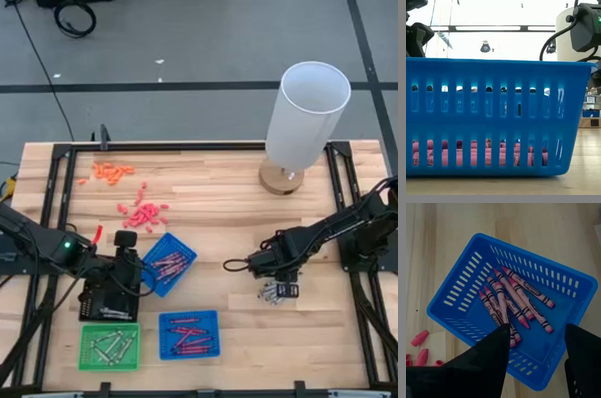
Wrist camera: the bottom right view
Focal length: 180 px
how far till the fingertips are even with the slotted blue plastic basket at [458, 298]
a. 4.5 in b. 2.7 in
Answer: a. 4.5 in
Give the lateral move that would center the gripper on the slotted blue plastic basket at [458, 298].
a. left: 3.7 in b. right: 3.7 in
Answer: a. left: 3.7 in
